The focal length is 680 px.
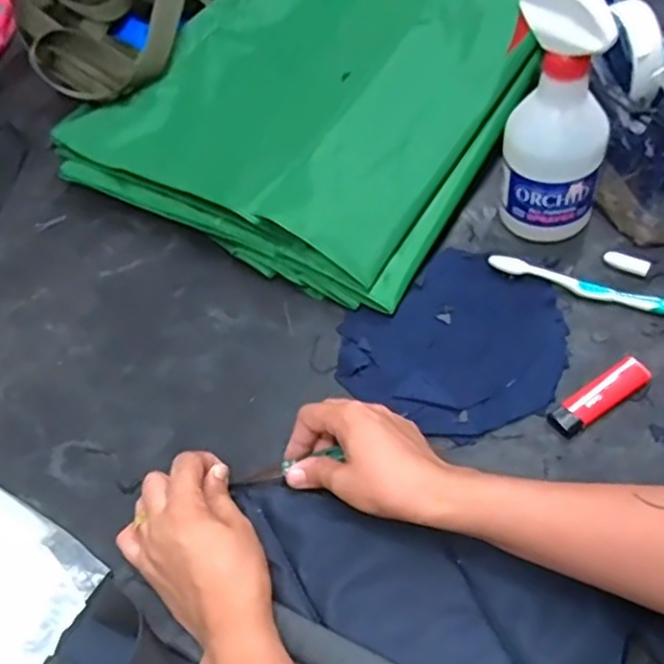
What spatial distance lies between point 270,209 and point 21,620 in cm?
35.0

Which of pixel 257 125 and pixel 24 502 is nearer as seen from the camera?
pixel 24 502

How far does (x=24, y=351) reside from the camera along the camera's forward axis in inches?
23.61

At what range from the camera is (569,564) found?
1.196 ft

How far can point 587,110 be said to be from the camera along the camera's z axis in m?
0.53

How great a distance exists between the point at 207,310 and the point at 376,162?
0.19m

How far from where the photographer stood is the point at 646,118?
1.700 ft

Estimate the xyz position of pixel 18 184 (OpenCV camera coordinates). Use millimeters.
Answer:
(-309, -140, 734)

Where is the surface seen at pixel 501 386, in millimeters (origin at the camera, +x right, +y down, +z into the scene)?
(127, 42, 498)

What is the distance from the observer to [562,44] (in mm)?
485

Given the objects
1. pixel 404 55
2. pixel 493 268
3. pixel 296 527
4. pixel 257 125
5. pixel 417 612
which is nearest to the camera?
pixel 417 612

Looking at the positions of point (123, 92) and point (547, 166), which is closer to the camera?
point (547, 166)

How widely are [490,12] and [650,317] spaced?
0.30 m

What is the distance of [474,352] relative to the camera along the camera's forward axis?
523 mm

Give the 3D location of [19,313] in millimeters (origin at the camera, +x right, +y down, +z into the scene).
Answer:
(-271, -11, 626)

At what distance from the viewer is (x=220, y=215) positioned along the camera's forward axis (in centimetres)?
60.4

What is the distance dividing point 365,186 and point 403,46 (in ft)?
0.52

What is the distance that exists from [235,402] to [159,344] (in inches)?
3.62

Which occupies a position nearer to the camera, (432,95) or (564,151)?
(564,151)

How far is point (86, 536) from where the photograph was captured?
1.569 feet

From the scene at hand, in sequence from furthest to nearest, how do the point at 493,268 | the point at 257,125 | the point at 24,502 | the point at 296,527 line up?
the point at 257,125 > the point at 493,268 > the point at 24,502 > the point at 296,527

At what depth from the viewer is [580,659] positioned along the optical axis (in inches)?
14.66

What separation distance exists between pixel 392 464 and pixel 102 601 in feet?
0.70
